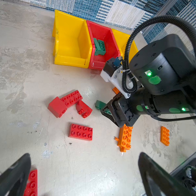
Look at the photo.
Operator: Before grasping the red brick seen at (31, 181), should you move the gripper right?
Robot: no
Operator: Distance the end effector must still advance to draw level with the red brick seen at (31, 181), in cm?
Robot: Something like 6.3 cm.
